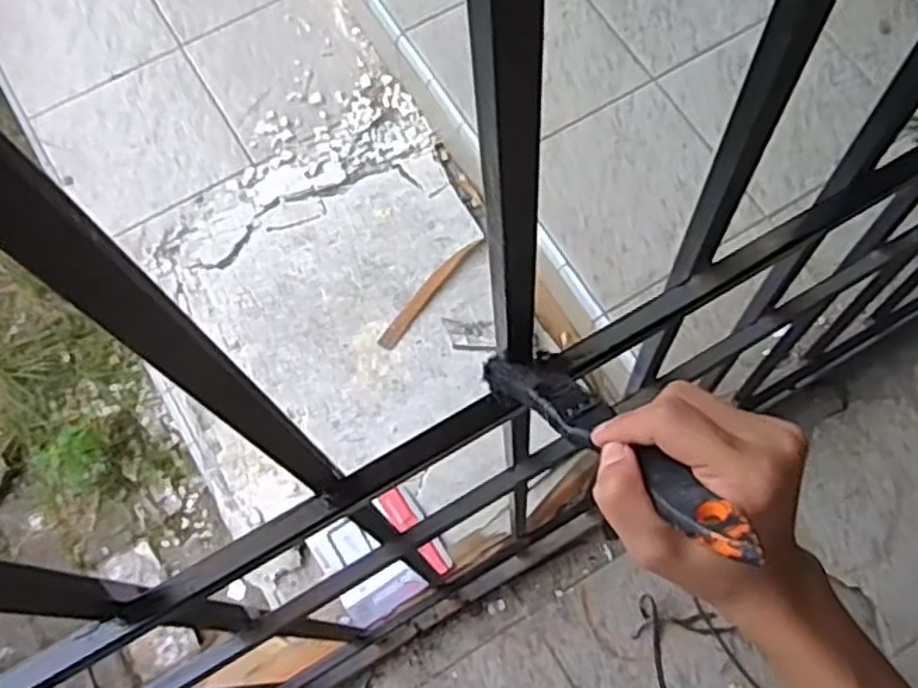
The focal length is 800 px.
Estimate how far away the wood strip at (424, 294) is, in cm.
126.4
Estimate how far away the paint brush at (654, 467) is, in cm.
33.8
